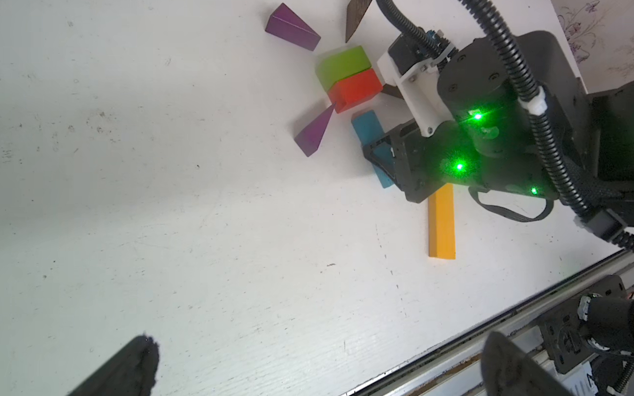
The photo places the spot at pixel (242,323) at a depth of 12.8 inches.
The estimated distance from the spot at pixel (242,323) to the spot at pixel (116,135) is 8.1 inches.
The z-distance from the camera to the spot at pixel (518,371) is 3.3 inches.
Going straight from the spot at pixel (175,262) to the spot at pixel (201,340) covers 2.7 inches.
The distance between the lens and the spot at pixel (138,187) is 12.2 inches.
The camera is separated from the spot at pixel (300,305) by 13.8 inches.
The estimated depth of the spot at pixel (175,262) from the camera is 12.3 inches.
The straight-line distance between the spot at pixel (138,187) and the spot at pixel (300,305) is 7.5 inches.
